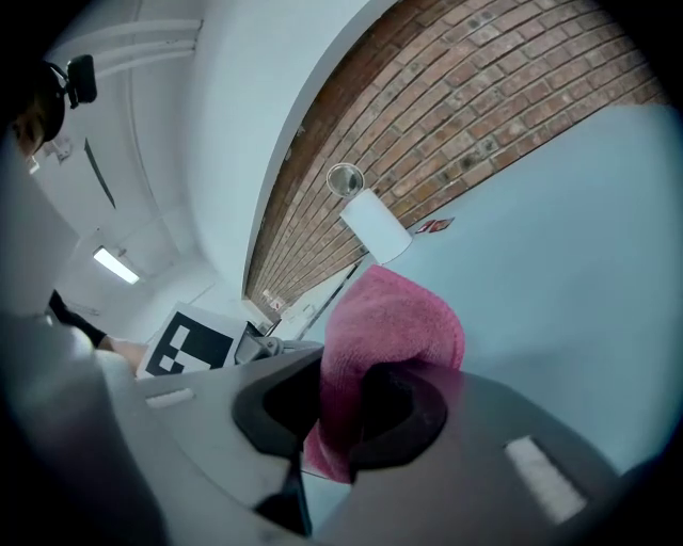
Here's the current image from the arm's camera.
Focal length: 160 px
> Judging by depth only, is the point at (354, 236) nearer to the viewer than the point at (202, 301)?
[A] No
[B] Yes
B
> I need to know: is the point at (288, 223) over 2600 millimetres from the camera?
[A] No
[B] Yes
A
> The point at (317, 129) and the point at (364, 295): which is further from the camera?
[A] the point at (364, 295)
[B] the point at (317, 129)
B
